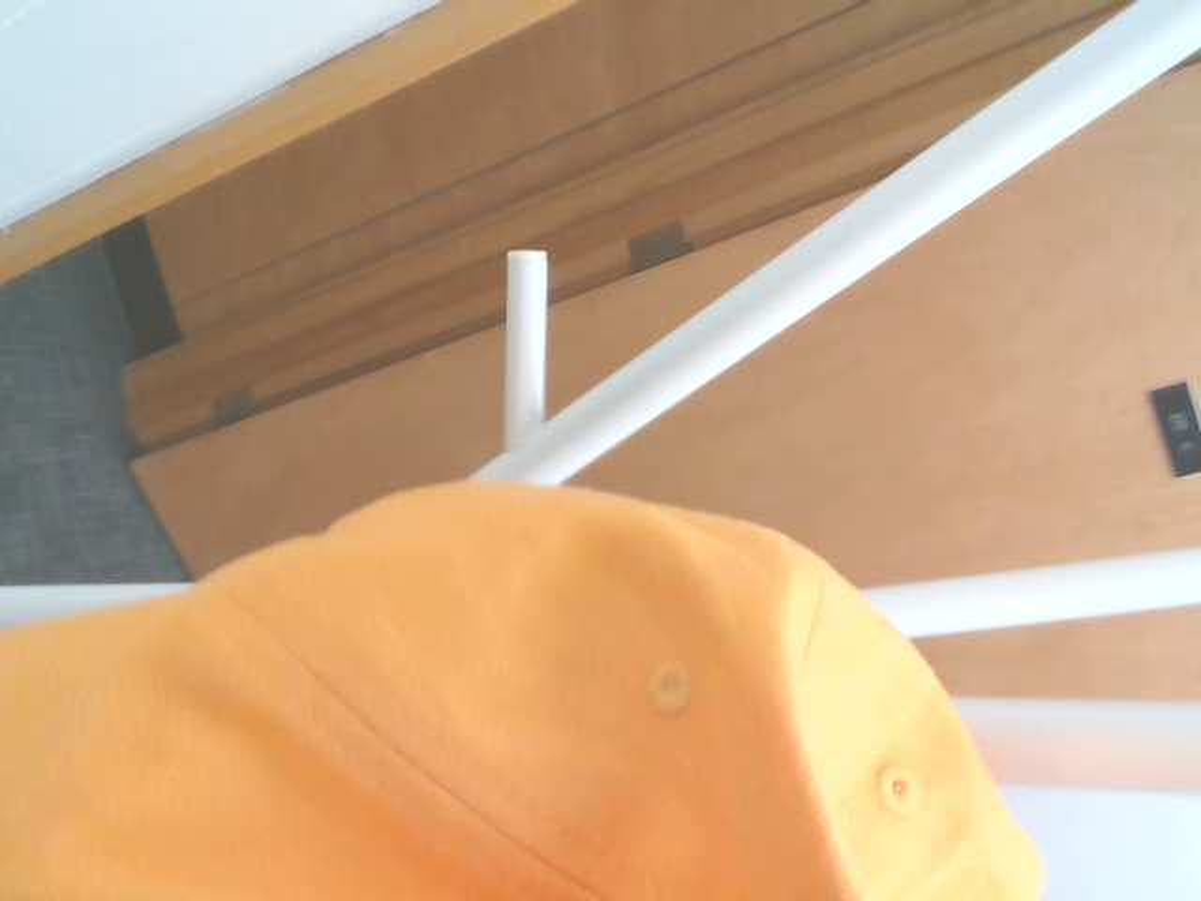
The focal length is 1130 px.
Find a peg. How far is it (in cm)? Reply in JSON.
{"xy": [528, 346], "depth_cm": 34.6}
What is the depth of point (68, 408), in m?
1.620
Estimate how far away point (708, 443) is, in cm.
150.2
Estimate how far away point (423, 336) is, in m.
1.591
